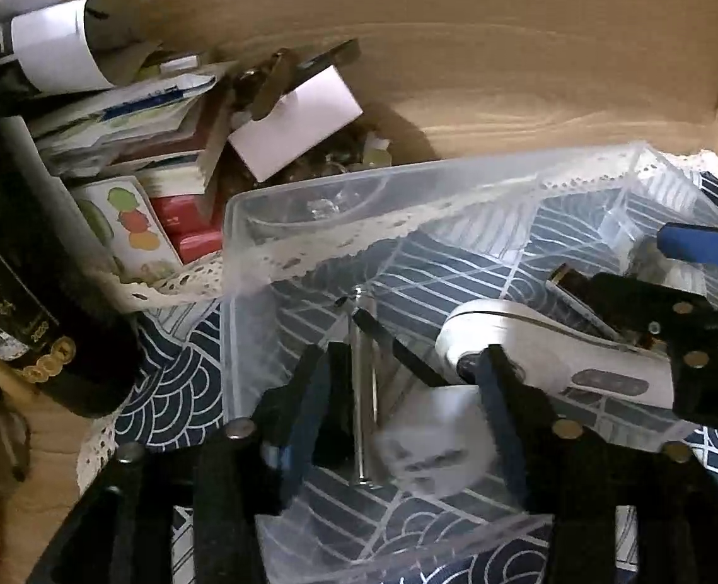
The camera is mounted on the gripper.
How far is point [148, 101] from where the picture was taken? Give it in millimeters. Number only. 142
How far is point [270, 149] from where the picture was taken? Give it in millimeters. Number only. 199
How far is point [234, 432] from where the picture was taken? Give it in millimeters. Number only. 80
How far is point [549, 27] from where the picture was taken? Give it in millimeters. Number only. 219
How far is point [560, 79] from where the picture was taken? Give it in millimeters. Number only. 255
